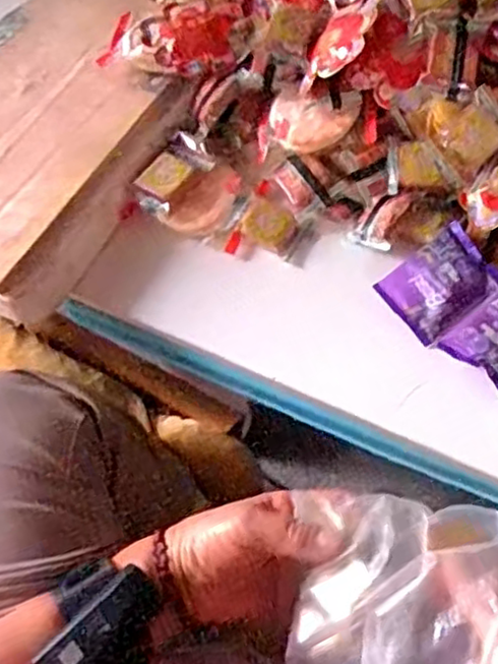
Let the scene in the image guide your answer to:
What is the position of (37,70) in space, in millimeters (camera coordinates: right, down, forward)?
(-201, -257, 694)

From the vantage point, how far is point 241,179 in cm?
60.4

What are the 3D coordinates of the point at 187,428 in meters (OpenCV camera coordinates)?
(-0.050, 0.084, 0.631)

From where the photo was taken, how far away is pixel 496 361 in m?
0.470

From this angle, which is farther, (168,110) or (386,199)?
(168,110)

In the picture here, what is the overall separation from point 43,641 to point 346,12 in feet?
1.706

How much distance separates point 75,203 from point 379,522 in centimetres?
36.6

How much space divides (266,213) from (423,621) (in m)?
0.347

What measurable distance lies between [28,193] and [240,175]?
18.0 centimetres

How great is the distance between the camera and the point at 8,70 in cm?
70.2

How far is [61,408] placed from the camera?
538mm

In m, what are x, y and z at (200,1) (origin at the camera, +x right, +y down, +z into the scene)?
(-0.043, -0.319, 0.657)

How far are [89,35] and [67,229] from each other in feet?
0.800

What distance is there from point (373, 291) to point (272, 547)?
0.213 meters

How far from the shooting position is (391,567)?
397 millimetres

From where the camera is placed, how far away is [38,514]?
49.6cm

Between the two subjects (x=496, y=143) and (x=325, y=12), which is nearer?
(x=496, y=143)

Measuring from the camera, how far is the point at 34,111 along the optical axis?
0.670 metres

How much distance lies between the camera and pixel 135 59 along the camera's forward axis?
2.123ft

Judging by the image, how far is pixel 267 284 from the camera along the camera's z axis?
572 mm
